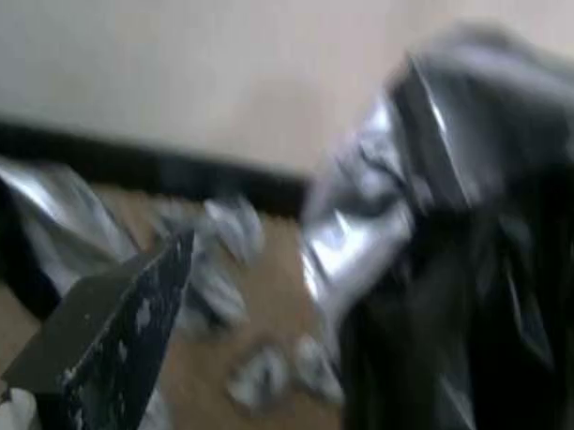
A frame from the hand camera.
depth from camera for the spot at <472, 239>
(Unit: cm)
Estimated at 18.1 centimeters.
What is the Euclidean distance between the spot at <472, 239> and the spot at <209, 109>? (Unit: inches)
Straight line: 11.9 inches.
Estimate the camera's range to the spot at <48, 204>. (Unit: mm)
The depth is 322 millimeters.
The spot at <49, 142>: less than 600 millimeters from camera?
Yes
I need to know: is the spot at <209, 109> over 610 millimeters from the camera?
No
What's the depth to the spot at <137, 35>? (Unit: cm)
38.7 centimeters.
